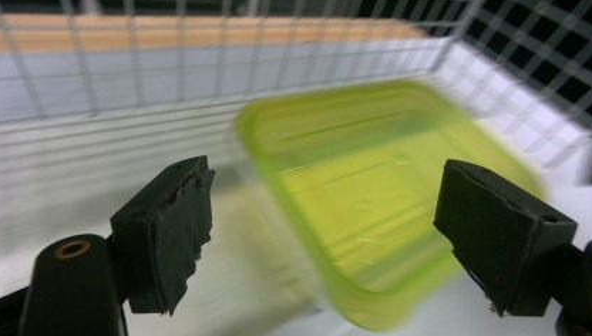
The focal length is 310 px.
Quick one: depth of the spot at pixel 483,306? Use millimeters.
About 185 millimeters.
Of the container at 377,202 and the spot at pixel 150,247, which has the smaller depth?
The spot at pixel 150,247, it seems.
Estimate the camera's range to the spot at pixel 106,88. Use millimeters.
Somewhere near 204 millimeters.
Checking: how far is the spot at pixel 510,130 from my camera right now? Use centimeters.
Looks like 31.2 centimeters.
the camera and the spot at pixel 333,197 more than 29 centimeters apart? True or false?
false
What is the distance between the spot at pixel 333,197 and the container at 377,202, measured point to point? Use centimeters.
I'd say 3.0 centimeters.
